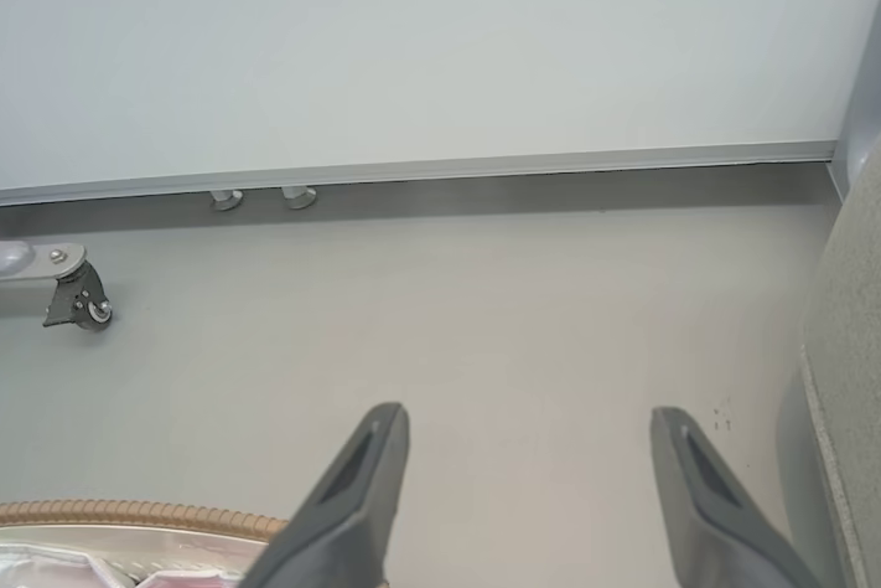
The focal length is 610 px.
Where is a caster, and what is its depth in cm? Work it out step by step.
Position in the image: (79, 298)
Endpoints: (78, 325), (82, 265)
Apparent size = sqrt((82 - 78)^2 + (325 - 265)^2) = 60 px
Actual size: about 6.0 cm
Depth = focal length * actual size / apparent size = 610 * 6.0 / 60 = 61.0 cm
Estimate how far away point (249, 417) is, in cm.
52.6
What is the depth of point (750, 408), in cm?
46.6
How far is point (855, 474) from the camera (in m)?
0.28
